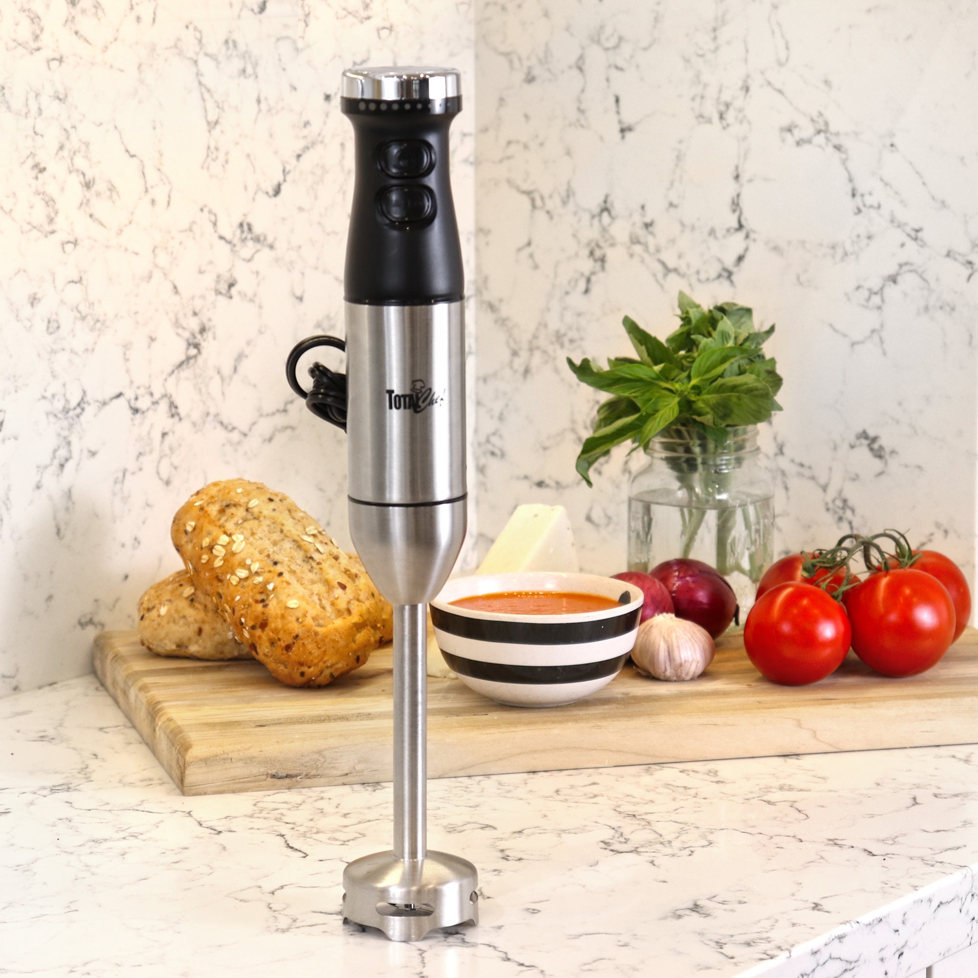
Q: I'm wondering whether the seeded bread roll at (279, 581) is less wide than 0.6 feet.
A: yes
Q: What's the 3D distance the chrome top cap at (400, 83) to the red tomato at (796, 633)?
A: ~1.6 feet
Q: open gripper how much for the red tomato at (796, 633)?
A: I'd put it at 0.2 feet.
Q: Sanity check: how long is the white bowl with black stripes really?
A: It comes to about 0.4 feet.
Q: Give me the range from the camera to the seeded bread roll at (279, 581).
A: 4.0 feet.
